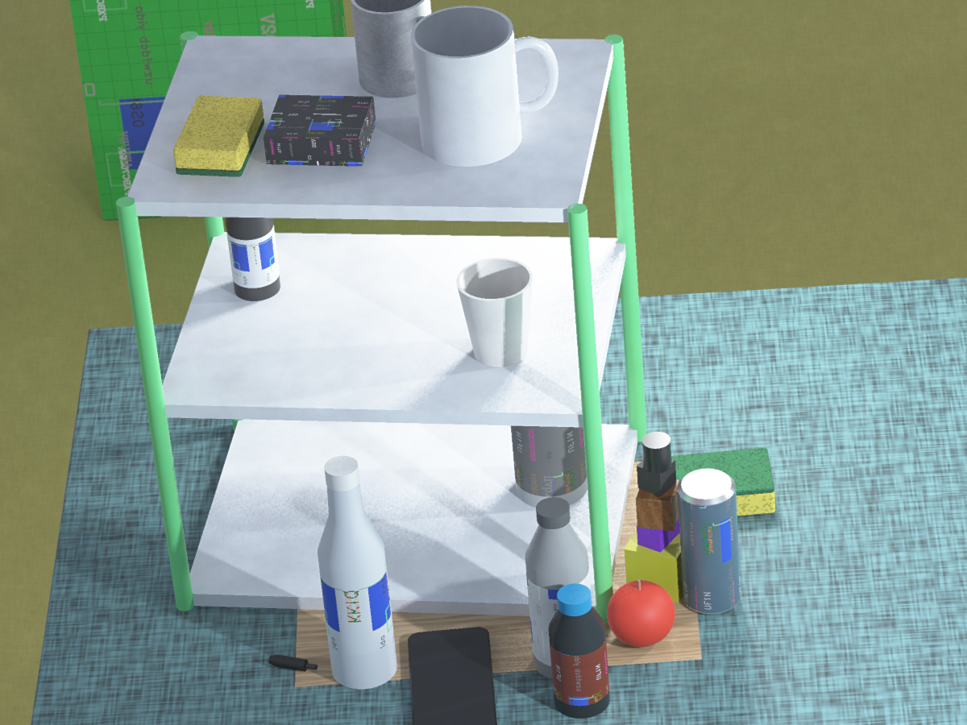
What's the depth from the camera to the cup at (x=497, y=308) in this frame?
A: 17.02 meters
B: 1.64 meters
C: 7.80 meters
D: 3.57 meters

D

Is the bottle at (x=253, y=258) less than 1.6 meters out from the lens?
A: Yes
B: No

B

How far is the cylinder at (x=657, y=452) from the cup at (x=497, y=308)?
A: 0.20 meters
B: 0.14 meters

A

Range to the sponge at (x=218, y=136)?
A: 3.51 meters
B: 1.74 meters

A

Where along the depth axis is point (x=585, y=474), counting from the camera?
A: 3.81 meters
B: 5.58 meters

A

